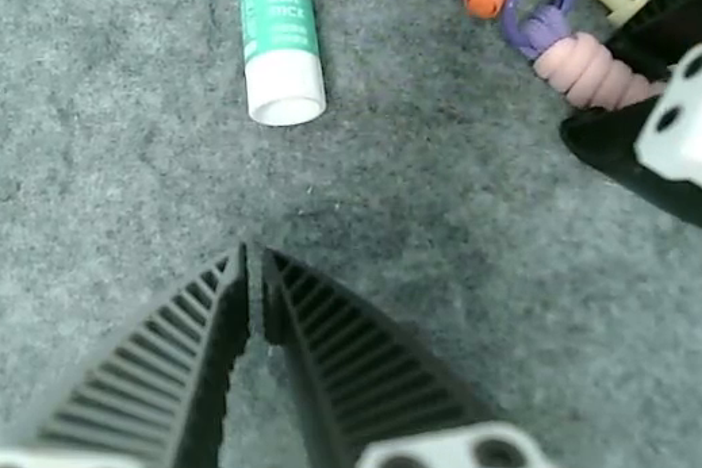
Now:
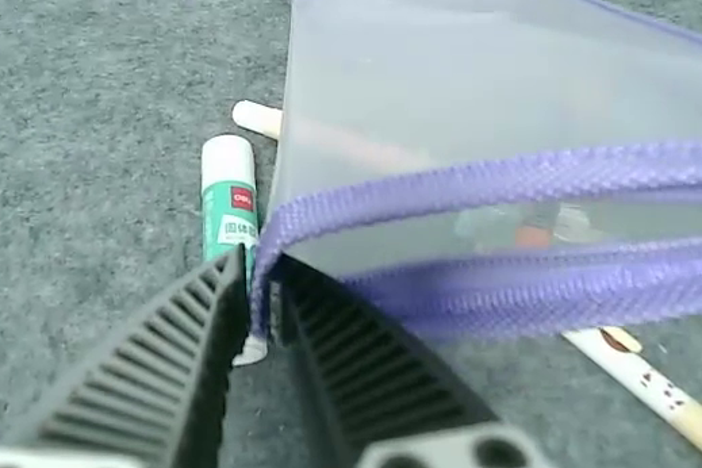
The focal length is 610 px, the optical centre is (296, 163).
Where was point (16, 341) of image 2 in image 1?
[21, 113]
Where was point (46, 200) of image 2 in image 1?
out of view
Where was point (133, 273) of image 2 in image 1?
[150, 32]
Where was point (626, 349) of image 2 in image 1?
out of view
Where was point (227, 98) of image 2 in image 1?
out of view
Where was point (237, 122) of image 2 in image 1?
out of view
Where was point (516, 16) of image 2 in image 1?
out of view
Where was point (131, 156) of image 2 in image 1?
out of view
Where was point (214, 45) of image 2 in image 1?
out of view
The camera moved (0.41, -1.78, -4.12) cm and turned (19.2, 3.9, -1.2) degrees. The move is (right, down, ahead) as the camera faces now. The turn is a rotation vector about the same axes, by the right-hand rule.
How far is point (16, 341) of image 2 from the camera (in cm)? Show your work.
Same point in image 1: (21, 113)
Lens distortion: small
With the camera's turn undone = (21, 113) rotated by (-19.2, -3.9, 1.2) degrees = (-41, 316)
Shift in x = -41 - 16 = -57 px
Pixels from centre = -41 - 296 = -337 px
Depth = (focal length × move right - pixels from centre × move ahead) / shift = (610 × 0.41 - (-337) × (-4.12)) / (-57) = (250.1 - 1388.44) / (-57) = -1138.34 / (-57) = 20.0 cm
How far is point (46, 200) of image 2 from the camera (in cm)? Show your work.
Same point in image 1: out of view, so can't triangulate
Depth ≈ 23.0 cm
